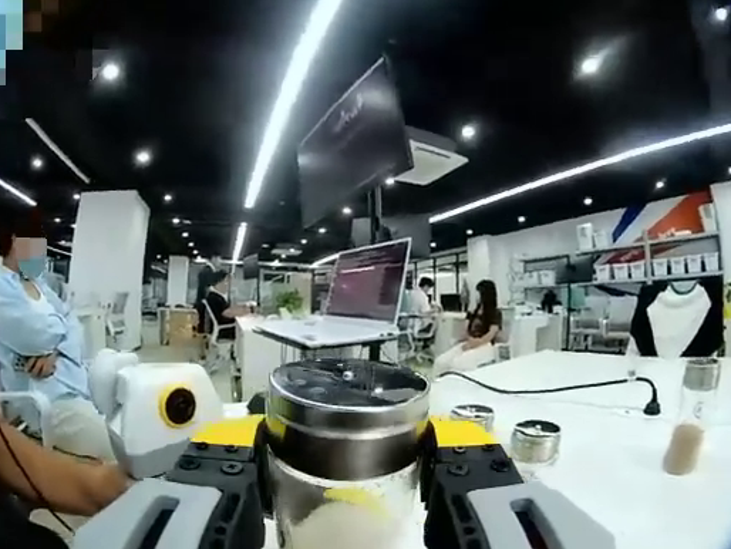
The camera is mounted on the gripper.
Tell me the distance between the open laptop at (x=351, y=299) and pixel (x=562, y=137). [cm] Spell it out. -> Three hundred fifty-six centimetres
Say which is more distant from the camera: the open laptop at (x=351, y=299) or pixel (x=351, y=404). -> The open laptop at (x=351, y=299)
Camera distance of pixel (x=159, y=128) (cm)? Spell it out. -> Two hundred fifty-two centimetres
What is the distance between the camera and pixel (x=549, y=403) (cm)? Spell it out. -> Forty-five centimetres
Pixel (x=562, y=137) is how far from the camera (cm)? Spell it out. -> Two hundred seventy-nine centimetres
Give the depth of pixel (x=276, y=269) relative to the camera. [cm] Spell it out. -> Five hundred sixty-seven centimetres
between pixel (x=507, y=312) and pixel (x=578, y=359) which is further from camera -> Pixel (x=507, y=312)
